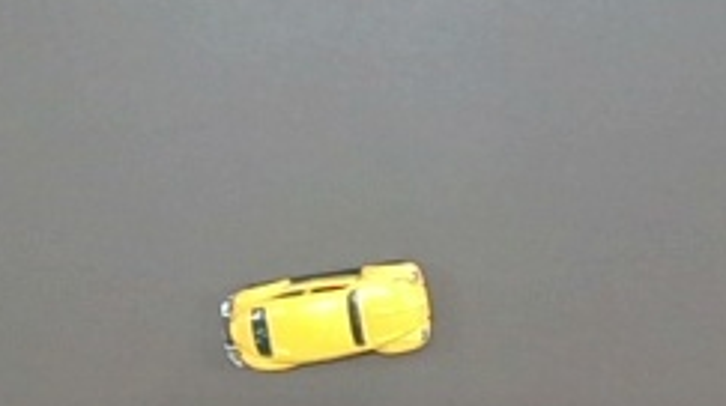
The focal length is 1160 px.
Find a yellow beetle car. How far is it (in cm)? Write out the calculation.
Pixel: (306, 320)
Edge pixels: (225, 332), (430, 303)
Span in pixels = sqrt((430 - 225)^2 + (332 - 303)^2) = 207 px
Physical span: about 10.8 cm
Distance from the camera = focal length * physical span / span in pixels = 1160 * 10.8 / 207 = 60.5 cm
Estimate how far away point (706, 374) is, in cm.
62.5
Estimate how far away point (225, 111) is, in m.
0.62
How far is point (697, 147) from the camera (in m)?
0.61
